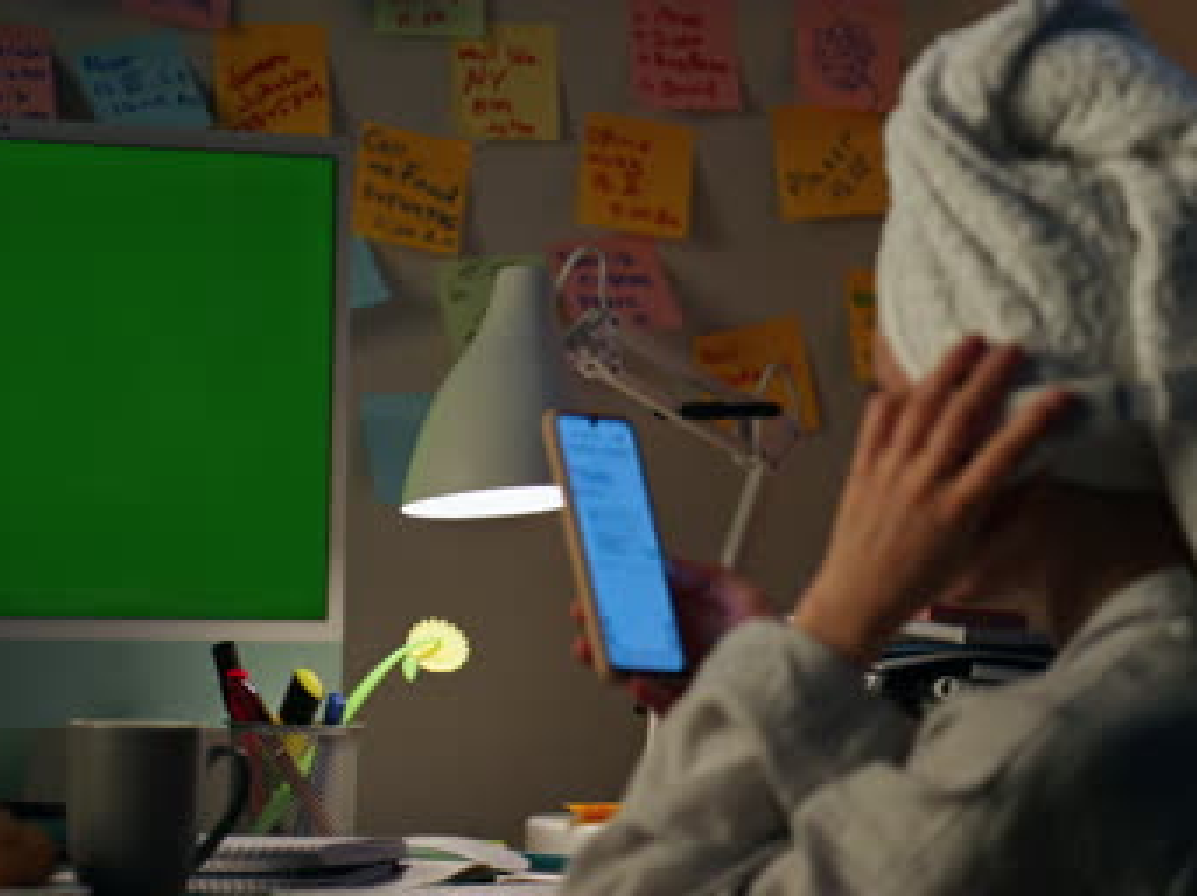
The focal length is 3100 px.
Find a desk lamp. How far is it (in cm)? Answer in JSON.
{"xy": [530, 383], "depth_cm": 210.3}
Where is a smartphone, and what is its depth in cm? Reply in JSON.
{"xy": [614, 544], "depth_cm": 159.5}
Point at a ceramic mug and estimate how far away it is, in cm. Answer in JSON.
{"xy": [141, 806], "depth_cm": 164.2}
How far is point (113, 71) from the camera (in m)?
2.377
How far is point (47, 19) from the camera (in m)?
2.375
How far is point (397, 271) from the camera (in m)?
2.429
